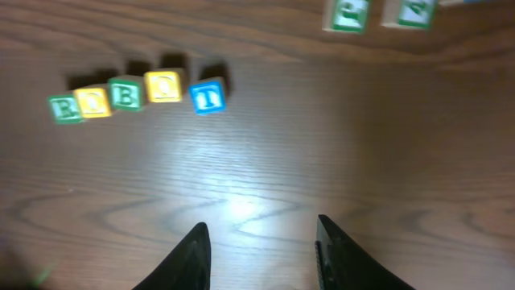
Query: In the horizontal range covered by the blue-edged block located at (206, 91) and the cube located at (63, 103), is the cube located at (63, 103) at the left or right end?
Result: left
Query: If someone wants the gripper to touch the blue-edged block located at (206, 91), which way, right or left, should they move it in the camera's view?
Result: left
